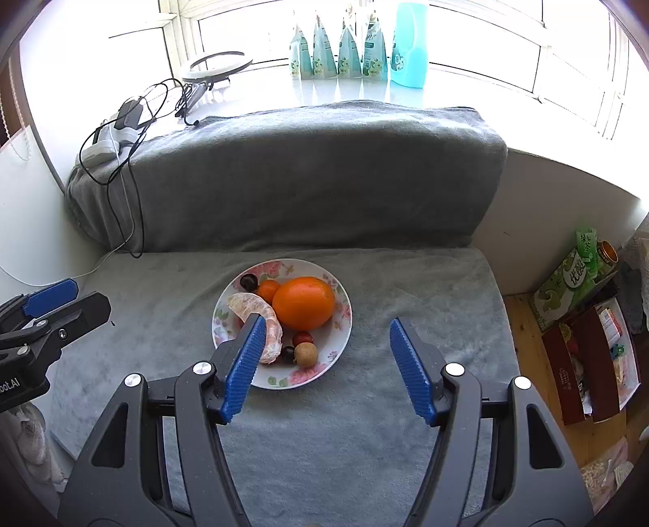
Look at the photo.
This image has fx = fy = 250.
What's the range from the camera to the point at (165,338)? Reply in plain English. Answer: 30.8 cm.
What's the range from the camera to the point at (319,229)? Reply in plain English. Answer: 39.1 cm.
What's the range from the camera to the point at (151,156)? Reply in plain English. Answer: 28.5 cm.
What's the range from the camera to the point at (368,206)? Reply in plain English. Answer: 35.2 cm.
